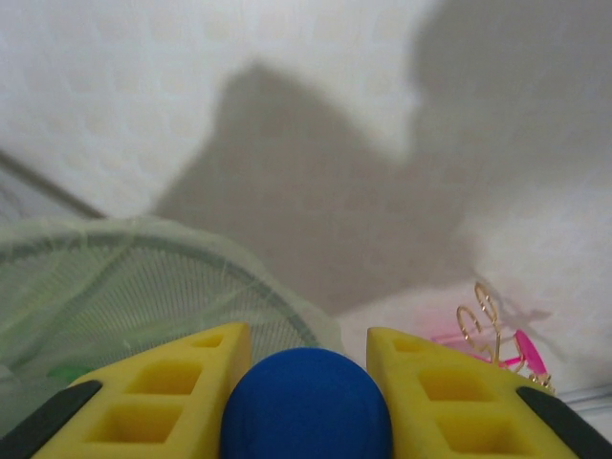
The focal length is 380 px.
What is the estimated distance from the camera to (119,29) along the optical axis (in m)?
0.32

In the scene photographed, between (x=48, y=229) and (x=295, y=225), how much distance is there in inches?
12.68

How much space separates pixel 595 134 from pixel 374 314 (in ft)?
1.19

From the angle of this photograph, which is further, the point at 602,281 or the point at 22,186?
the point at 602,281

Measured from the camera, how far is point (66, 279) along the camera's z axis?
0.17 meters

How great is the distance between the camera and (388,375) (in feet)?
0.24

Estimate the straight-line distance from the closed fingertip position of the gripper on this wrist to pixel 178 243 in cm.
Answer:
12.5

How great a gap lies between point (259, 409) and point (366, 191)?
0.36 meters

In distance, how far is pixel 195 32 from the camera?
0.32 metres

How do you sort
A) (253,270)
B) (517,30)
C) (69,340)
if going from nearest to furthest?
(253,270) → (69,340) → (517,30)

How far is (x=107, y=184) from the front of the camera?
451mm

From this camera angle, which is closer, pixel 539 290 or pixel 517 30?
pixel 517 30

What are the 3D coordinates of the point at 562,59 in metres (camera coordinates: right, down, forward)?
(0.207, -0.135, 0.297)

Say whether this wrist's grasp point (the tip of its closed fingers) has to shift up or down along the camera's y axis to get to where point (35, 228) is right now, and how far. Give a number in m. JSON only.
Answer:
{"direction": "up", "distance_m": 0.030}

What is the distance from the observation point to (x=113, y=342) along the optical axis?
10.10 inches

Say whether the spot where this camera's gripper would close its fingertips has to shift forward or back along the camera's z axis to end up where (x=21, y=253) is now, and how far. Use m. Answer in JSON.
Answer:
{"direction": "forward", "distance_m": 0.050}

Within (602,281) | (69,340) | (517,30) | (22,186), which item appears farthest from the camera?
(602,281)

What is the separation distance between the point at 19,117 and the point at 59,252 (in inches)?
13.44

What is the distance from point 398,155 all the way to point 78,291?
11.82 inches

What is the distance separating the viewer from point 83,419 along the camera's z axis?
56mm

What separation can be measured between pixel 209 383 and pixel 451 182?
376 mm

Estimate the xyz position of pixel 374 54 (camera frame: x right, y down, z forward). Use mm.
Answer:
(58, -145, 312)

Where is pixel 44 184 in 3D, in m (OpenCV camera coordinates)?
(-0.316, -0.053, 0.450)

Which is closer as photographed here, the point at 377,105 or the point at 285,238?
the point at 377,105

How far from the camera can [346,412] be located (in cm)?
6.8

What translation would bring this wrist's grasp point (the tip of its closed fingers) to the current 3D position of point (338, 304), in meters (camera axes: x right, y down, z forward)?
(0.050, 0.088, 0.479)

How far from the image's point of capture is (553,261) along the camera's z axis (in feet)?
1.51
